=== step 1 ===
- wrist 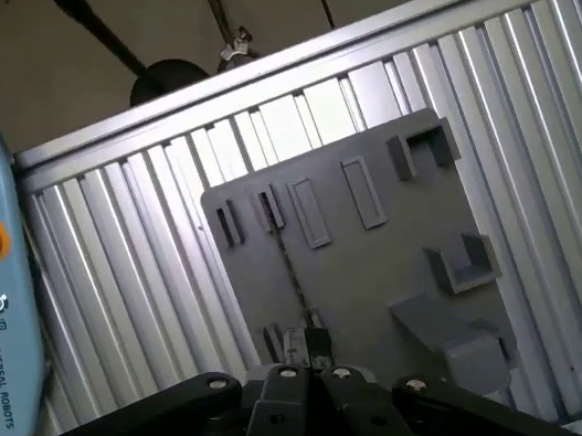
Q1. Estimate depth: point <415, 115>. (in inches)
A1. 14.3 inches

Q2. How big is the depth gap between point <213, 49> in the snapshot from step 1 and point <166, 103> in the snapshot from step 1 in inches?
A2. 29.8 inches

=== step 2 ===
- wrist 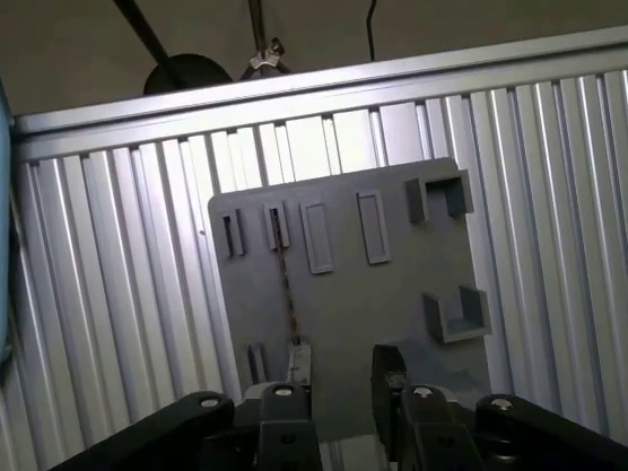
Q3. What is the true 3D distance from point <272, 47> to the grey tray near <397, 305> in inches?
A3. 25.2 inches

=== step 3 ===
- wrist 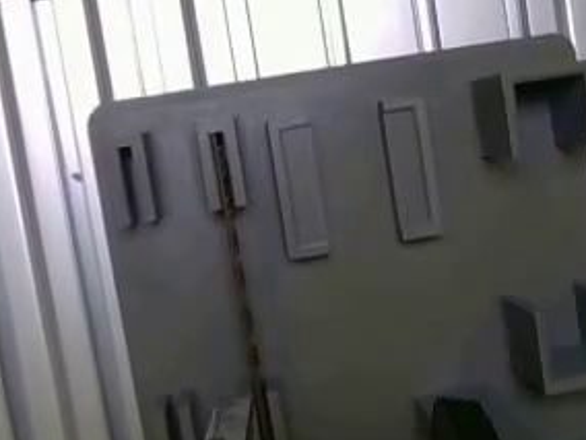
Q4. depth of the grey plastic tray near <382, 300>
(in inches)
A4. 13.6 inches

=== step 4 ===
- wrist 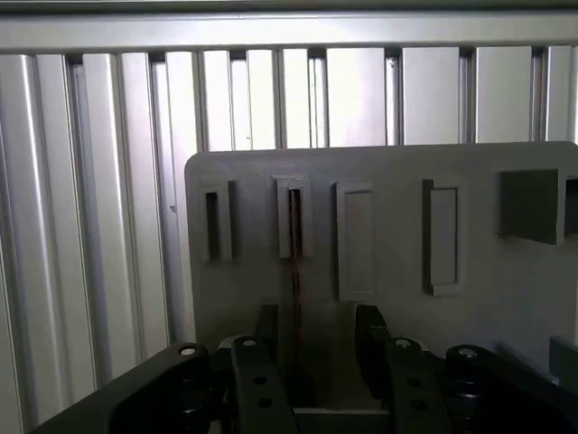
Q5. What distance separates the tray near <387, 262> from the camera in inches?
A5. 7.2 inches

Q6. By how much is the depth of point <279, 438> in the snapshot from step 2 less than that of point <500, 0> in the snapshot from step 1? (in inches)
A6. 10.7 inches

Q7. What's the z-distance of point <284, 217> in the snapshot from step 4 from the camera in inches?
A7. 6.3 inches

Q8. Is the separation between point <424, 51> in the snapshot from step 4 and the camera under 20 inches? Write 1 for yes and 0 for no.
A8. 1

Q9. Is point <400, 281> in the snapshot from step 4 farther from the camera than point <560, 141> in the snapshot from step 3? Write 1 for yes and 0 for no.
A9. 0

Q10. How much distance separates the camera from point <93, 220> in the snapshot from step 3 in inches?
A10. 13.5 inches

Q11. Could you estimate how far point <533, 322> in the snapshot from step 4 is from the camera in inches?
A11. 7.6 inches

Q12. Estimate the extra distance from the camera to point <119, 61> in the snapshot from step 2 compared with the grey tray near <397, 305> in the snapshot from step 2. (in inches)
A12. 28.4 inches

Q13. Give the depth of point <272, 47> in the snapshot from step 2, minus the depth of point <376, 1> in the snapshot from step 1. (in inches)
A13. -11.0 inches

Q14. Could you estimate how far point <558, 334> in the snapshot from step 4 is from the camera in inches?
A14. 7.7 inches

